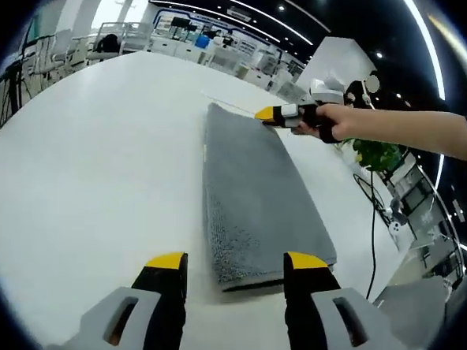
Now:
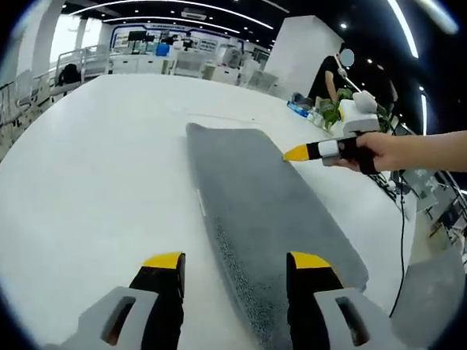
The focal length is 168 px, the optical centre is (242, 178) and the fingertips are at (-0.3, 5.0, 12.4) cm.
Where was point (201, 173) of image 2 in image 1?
[211, 148]
